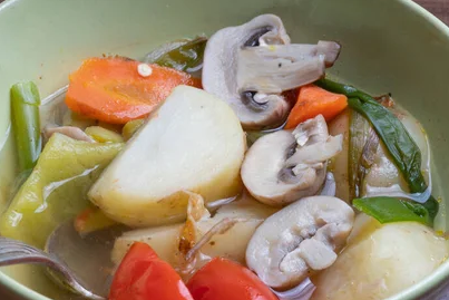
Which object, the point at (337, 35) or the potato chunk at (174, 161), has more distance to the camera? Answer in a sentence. Checking the point at (337, 35) against the potato chunk at (174, 161), the farther from the camera turns out to be the point at (337, 35).
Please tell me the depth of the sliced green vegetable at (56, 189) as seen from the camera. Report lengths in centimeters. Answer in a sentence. From the viewpoint of this photo, the sliced green vegetable at (56, 189) is 30 cm away.
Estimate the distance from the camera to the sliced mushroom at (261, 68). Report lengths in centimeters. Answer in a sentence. The z-distance from the camera to the sliced mushroom at (261, 68) is 33 cm.
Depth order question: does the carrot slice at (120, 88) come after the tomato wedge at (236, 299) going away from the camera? Yep.
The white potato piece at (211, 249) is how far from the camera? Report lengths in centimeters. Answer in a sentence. The z-distance from the camera to the white potato piece at (211, 249) is 29 cm.
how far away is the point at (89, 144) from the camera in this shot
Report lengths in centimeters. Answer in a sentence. Along the camera's viewing axis, the point at (89, 144) is 31 cm out.
